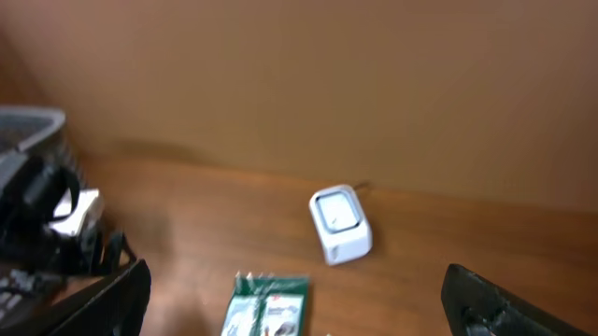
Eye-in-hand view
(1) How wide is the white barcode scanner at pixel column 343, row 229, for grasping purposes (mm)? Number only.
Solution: 96
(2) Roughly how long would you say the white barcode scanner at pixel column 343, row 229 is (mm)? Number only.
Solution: 140
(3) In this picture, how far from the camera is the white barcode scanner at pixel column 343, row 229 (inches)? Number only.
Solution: 22
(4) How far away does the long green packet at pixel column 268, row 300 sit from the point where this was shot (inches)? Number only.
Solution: 20
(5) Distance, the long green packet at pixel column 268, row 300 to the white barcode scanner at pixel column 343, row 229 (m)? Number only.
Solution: 0.18
